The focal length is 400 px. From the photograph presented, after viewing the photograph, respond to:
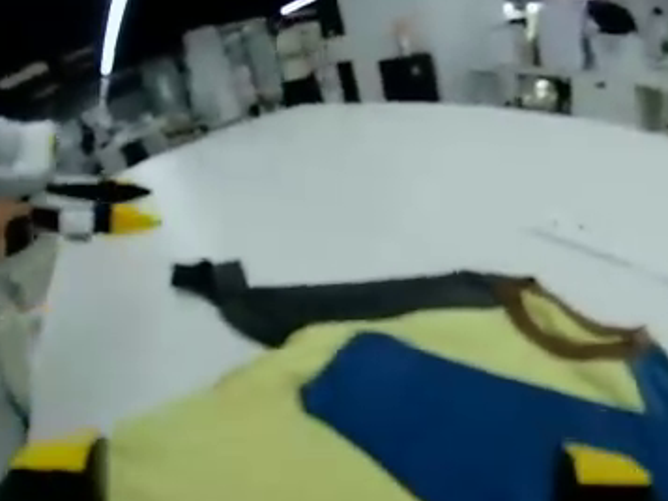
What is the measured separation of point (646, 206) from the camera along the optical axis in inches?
15.96

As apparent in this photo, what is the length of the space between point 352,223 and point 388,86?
2487 mm

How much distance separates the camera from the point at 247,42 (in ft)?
16.860

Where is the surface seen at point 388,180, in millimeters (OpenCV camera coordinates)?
(91, -117, 645)

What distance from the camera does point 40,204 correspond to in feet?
0.965

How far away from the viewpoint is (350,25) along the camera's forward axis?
2.915m

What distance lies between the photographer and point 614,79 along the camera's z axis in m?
1.593

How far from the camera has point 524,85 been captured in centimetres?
280.0

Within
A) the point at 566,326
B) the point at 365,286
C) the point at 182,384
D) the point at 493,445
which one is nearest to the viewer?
the point at 493,445

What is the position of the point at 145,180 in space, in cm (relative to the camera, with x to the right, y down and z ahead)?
(-61.4, -23.4, 116.4)

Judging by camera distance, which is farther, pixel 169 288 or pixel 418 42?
pixel 418 42

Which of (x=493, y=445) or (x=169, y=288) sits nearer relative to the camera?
(x=493, y=445)

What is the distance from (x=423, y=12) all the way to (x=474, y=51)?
50.7 centimetres

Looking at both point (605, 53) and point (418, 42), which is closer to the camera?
point (605, 53)

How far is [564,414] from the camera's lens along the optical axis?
20.2cm

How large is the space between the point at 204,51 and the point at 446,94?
156.00 inches

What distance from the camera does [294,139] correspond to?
1142 mm

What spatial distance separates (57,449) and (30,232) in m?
0.343

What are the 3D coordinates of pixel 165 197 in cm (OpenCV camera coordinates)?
(-40.8, -13.3, 88.9)

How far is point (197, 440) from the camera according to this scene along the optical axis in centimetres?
24.9

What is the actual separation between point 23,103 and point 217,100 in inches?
115.42

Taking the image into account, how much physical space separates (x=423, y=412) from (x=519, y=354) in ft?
0.284

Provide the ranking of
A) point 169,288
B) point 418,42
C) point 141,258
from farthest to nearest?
1. point 418,42
2. point 141,258
3. point 169,288
